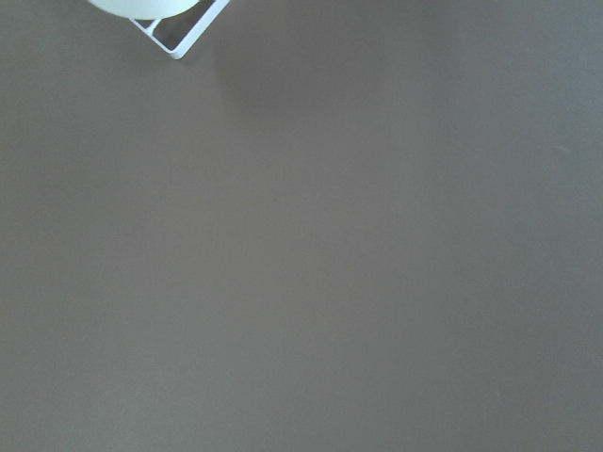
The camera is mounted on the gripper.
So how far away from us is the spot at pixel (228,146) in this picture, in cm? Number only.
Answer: 33.3
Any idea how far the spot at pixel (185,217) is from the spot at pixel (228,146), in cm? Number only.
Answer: 6.3
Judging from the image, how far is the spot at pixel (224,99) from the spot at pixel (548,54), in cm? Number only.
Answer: 24.3
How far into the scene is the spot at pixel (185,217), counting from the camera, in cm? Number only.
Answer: 33.6
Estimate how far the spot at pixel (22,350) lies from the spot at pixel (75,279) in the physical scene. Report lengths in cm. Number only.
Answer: 7.3
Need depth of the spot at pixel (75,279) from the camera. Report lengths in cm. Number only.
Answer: 34.1
